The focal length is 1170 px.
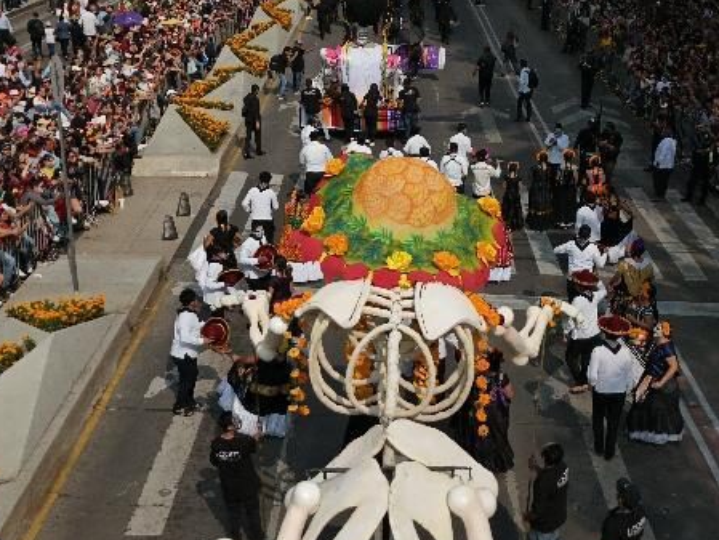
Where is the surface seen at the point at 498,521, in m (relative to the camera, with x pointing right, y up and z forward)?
(1.43, -2.58, 11.80)

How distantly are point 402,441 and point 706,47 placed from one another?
29.7 metres

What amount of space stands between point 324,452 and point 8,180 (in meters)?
8.55

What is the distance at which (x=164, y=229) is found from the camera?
20.7 meters

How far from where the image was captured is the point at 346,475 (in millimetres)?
8528

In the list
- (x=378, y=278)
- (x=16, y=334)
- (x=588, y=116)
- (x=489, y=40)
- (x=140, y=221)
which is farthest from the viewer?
(x=489, y=40)

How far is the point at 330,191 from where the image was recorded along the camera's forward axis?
9.99m

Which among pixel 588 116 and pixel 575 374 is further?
pixel 588 116

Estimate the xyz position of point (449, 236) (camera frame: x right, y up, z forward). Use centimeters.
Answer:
(71, 26, 920)

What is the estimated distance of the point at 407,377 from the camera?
10.4 metres

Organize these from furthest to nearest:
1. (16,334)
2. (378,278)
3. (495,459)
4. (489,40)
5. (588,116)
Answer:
(489,40), (588,116), (16,334), (495,459), (378,278)

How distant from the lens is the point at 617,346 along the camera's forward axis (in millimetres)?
12821

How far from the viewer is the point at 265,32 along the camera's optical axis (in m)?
37.0

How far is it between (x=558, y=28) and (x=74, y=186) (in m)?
27.1

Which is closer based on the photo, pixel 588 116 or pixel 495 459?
pixel 495 459

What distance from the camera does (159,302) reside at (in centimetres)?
1806

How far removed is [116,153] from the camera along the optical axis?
2309 cm

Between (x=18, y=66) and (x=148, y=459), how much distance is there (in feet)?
63.8

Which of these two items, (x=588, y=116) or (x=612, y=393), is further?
(x=588, y=116)

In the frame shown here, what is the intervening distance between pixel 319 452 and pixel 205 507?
1695mm

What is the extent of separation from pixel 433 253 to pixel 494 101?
24.9 meters

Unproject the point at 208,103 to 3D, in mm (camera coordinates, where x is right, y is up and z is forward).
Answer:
(-3662, 4039, 28909)

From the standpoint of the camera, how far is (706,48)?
1384 inches
